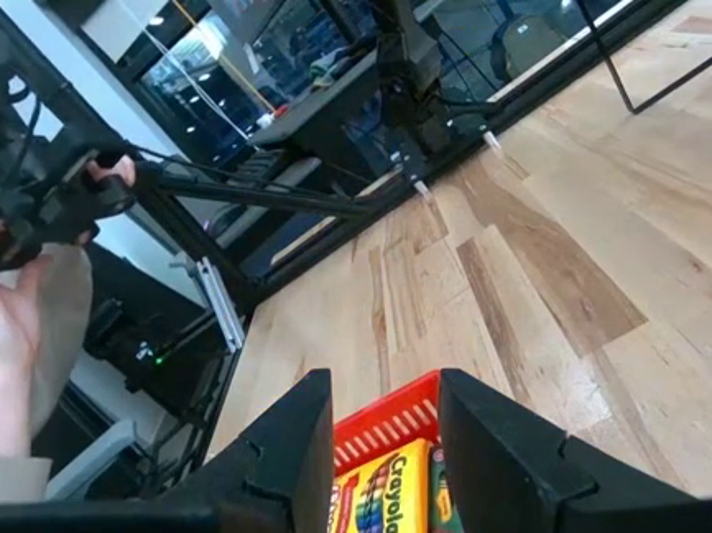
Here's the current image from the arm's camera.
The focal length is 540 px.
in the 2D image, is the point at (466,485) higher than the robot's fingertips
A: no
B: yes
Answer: A
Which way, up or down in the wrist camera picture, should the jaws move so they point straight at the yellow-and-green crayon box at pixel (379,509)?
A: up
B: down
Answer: B
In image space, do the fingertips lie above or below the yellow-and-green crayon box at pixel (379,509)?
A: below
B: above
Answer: B
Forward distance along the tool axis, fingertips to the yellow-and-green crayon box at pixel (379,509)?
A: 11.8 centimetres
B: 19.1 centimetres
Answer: A
